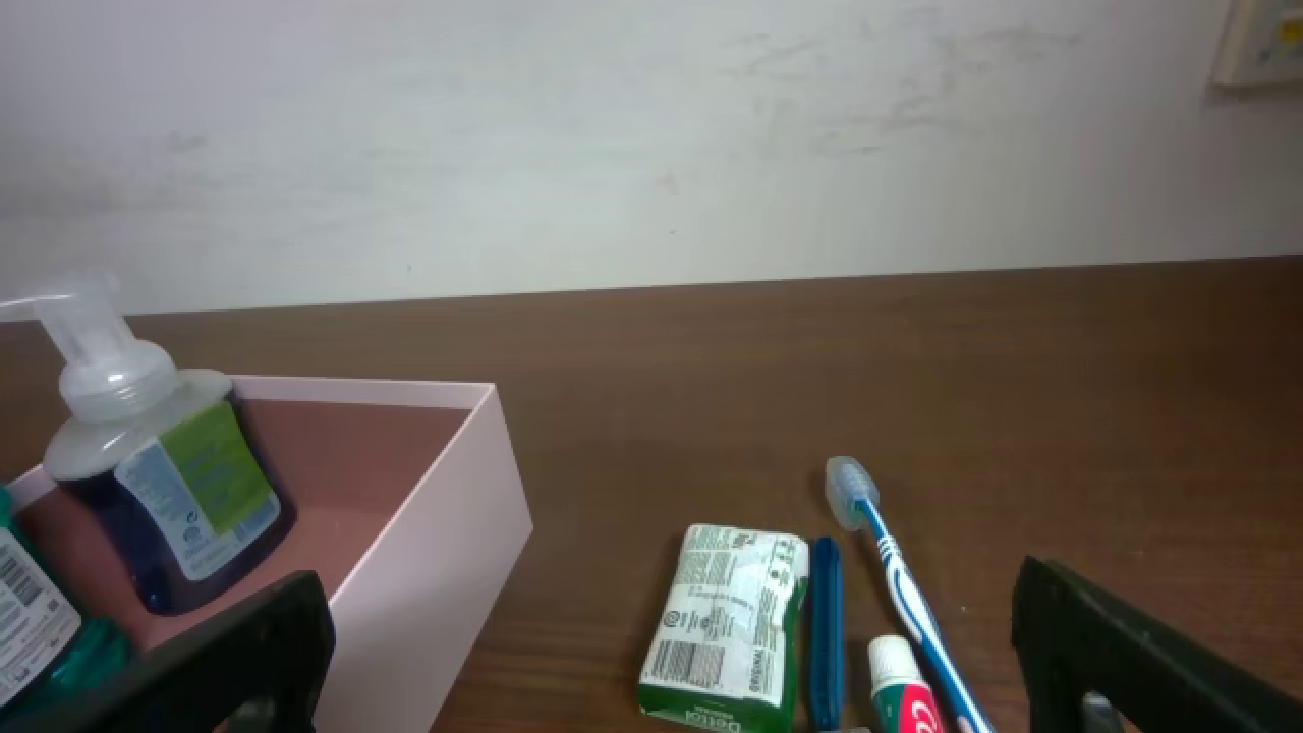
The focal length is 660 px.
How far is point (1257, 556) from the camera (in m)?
0.291
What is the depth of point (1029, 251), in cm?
57.5
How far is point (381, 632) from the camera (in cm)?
22.4
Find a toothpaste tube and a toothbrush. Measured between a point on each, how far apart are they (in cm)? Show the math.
Toothpaste tube: pixel (902, 693), depth ≈ 22.9 cm
Toothbrush: pixel (852, 491), depth ≈ 32.5 cm
Gap in the image plane ≈ 5.3 cm
Depth gap = 32.5 − 22.9 = 9.6 cm
Total distance = √(gap in the image plane² + depth gap²) = √(5.3² + 9.6²) = 11.0 cm
